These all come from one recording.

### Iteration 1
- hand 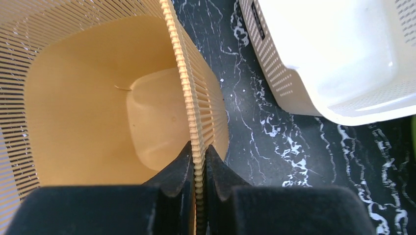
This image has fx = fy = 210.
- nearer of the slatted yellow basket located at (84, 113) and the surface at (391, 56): The slatted yellow basket located at (84, 113)

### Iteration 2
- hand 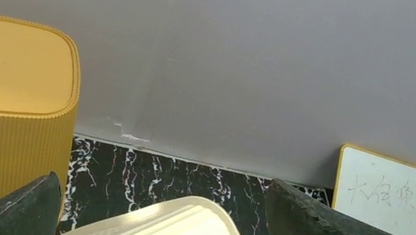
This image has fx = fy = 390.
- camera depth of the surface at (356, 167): 38.6 inches
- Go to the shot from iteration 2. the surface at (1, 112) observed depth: 17.2 inches
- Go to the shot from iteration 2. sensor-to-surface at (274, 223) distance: 5.3 inches

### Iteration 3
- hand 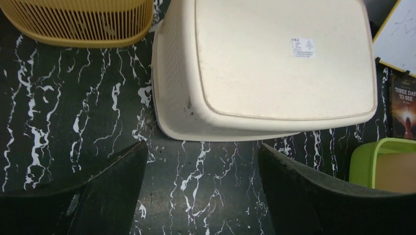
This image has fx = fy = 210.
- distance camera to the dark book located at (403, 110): 26.9 inches
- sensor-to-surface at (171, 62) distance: 11.8 inches
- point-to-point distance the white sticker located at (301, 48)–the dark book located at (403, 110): 25.0 inches

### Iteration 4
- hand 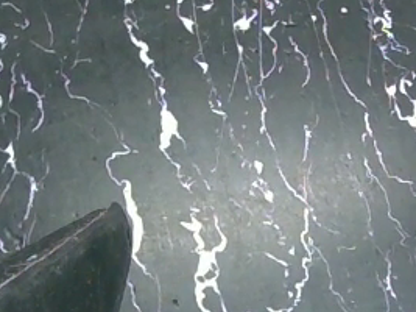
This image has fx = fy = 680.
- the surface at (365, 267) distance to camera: 18.8 inches
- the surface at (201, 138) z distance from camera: 19.1 inches
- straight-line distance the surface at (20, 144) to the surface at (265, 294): 7.4 inches

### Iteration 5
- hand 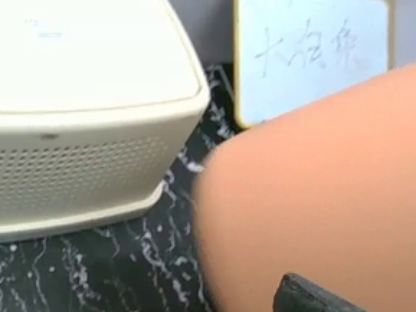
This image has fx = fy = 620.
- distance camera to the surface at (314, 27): 38.7 inches
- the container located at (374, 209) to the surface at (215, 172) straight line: 5.3 inches
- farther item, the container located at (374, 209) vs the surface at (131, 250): The surface at (131, 250)
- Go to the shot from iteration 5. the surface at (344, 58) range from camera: 40.1 inches
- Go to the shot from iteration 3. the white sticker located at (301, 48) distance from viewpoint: 12.1 inches
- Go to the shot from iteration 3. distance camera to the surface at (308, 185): 3.0 inches
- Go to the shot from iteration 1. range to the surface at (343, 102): 15.7 inches
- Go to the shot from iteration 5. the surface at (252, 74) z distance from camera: 36.2 inches
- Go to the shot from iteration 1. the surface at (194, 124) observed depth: 4.3 inches
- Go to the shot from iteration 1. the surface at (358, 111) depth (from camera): 10.3 inches
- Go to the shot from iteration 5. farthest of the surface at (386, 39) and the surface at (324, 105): The surface at (386, 39)
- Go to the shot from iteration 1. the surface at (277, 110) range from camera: 16.6 inches
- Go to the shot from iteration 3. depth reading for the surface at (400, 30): 23.7 inches
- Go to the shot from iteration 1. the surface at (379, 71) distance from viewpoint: 15.8 inches
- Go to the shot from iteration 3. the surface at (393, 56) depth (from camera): 25.1 inches
